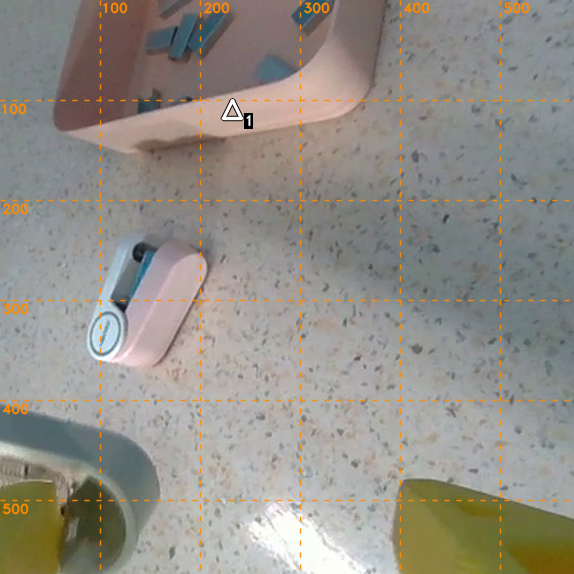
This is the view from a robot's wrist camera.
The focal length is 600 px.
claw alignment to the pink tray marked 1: right: 4mm, up: 28mm
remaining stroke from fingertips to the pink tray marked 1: 192mm
